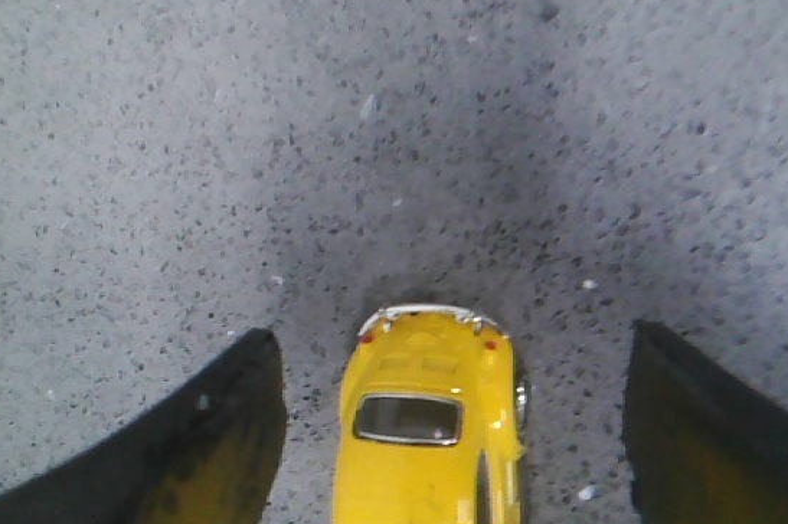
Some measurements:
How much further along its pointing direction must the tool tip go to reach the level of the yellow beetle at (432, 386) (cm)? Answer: 3.7
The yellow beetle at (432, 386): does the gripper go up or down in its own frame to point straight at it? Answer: down
